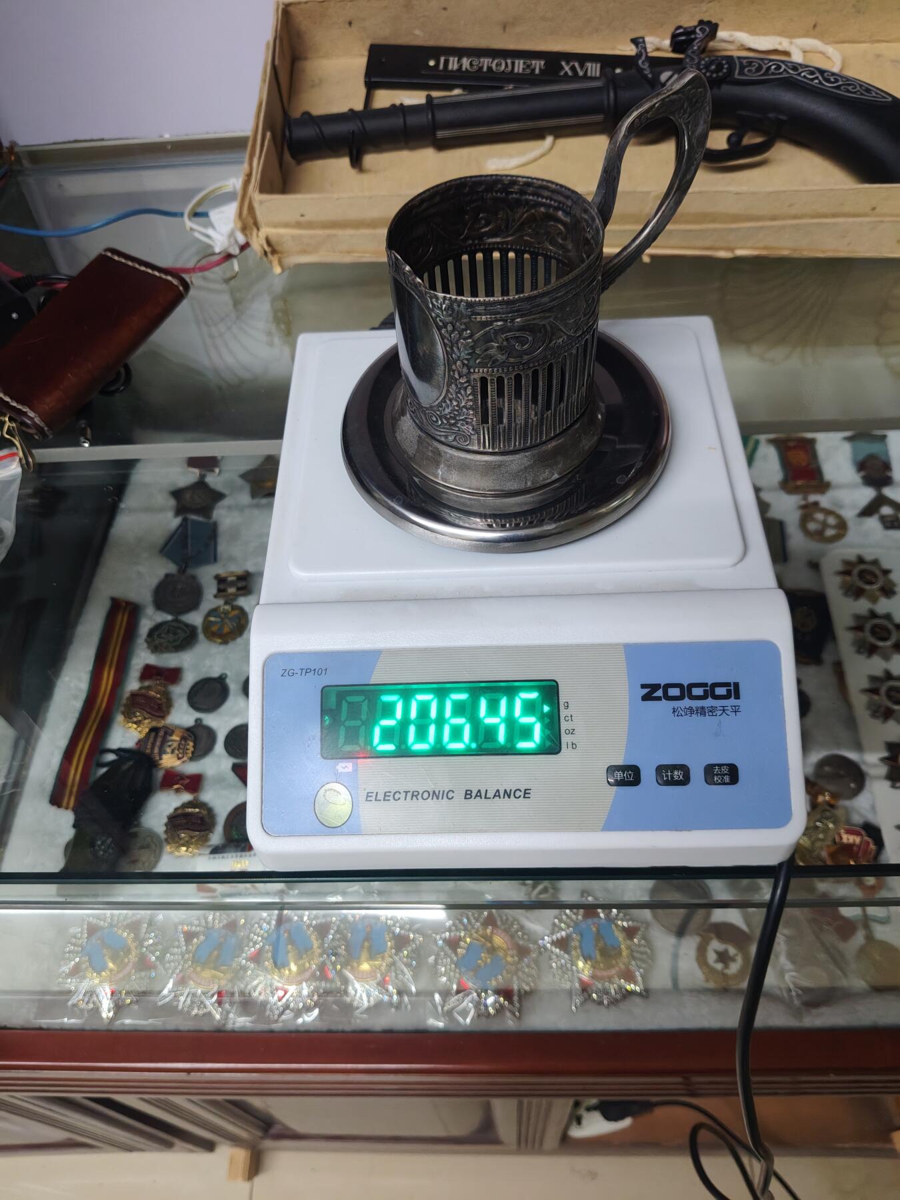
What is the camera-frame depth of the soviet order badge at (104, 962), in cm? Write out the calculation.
Edge pixels: (107, 915), (107, 1023)
Real size parallel to the image plane ≈ 7.0 cm
Size in the image = 1023 - 915 = 108 px
Focal length ≈ 900 px
Distance from the camera = focal length * real size / size in the image = 900 * 7.0 / 108 = 58.3 cm
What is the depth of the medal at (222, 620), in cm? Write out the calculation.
Edge pixels: (201, 622), (249, 622)
Real size parallel to the image plane ≈ 3.9 cm
Size in the image = 249 - 201 = 48 px
Distance from the camera = focal length * real size / size in the image = 900 * 3.9 / 48 = 73.1 cm
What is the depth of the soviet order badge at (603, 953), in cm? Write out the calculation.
Edge pixels: (543, 947), (650, 947)
Real size parallel to the image plane ≈ 6.5 cm
Size in the image = 650 - 543 = 107 px
Distance from the camera = focal length * real size / size in the image = 900 * 6.5 / 107 = 54.7 cm
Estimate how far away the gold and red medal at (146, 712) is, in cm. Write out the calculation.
Edge pixels: (142, 683), (142, 736)
Real size parallel to the image plane ≈ 3.9 cm
Size in the image = 736 - 683 = 53 px
Distance from the camera = focal length * real size / size in the image = 900 * 3.9 / 53 = 66.2 cm
